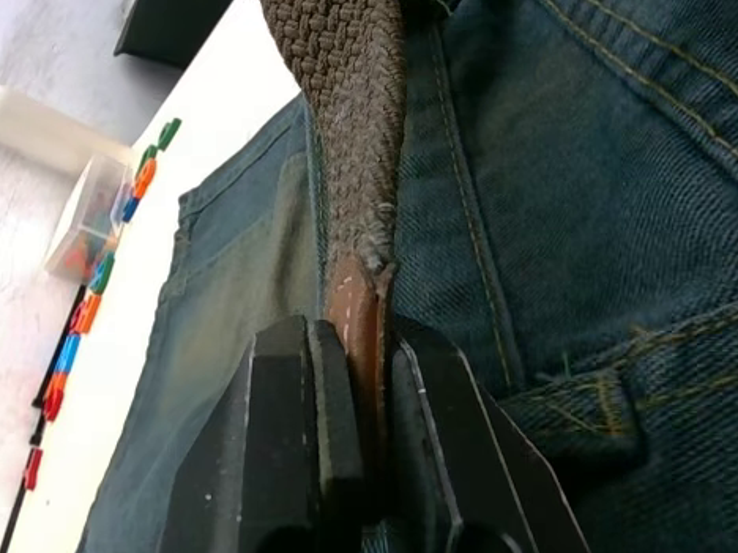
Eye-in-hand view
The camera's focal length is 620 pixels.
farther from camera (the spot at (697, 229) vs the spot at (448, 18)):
The spot at (448, 18).
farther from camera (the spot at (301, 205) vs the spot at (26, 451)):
The spot at (26, 451).
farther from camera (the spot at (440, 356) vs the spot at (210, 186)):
The spot at (210, 186).
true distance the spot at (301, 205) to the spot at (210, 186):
0.179 metres.
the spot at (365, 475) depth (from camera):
0.064 metres.
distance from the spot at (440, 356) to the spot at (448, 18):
0.165 metres.
